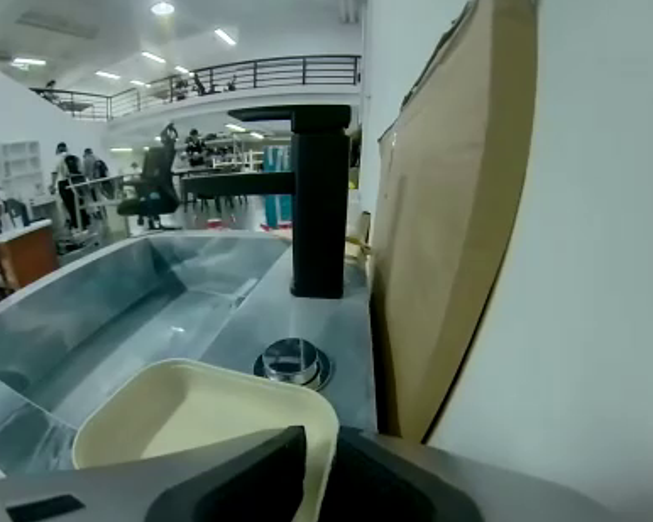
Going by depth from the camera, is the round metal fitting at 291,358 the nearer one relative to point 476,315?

No.

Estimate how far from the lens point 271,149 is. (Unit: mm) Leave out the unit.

2457

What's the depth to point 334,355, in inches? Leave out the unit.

6.9

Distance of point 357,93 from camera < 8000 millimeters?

Yes.

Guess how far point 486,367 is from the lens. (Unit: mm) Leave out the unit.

83

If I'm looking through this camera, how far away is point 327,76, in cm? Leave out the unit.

545.3

